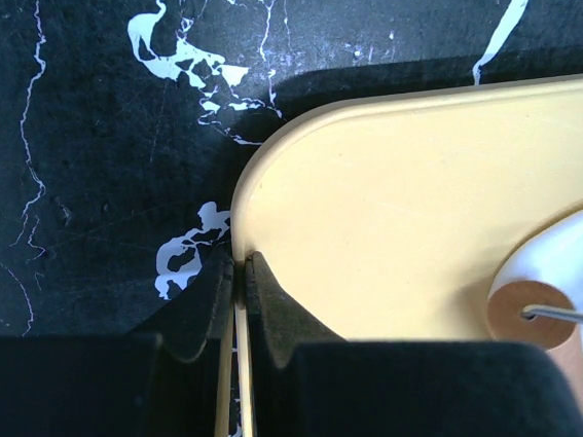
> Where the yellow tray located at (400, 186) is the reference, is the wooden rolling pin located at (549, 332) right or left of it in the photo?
Right.
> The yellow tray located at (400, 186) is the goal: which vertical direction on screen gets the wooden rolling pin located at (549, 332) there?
Up.
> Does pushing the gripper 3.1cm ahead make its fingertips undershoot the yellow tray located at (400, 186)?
No.
